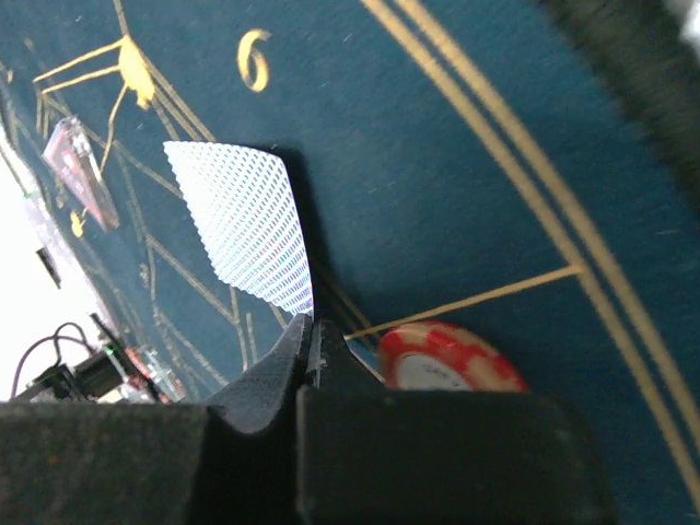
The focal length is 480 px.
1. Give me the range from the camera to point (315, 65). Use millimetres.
Looks like 101 mm.
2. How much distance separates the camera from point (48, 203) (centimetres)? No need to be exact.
Depth: 46 cm.
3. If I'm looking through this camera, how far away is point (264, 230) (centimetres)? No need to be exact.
15 cm from the camera.
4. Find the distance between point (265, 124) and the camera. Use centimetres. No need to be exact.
It's 13 cm away.
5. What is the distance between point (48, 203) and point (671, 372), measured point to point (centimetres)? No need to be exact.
Straight line: 52 cm.
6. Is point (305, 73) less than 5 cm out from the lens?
No
